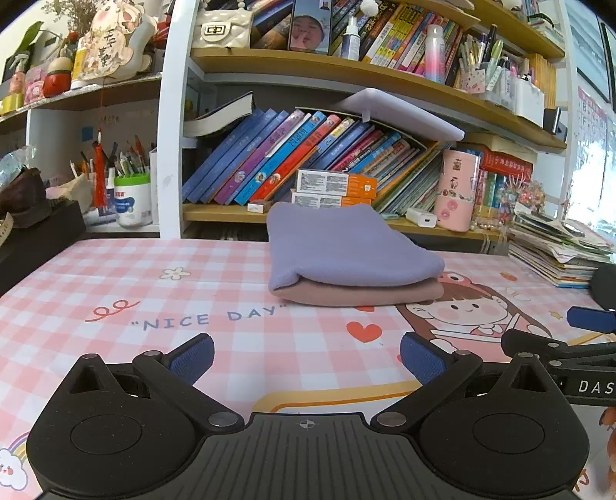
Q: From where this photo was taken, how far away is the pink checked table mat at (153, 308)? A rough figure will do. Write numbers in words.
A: twenty-six centimetres
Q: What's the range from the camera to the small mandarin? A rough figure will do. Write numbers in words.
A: not found
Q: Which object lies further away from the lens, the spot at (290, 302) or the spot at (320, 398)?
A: the spot at (290, 302)
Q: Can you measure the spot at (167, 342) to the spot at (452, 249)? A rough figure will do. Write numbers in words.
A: fifty-eight centimetres
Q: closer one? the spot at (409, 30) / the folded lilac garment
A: the folded lilac garment
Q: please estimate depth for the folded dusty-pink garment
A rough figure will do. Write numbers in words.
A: thirty centimetres
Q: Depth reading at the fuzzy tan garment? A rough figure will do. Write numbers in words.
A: not visible
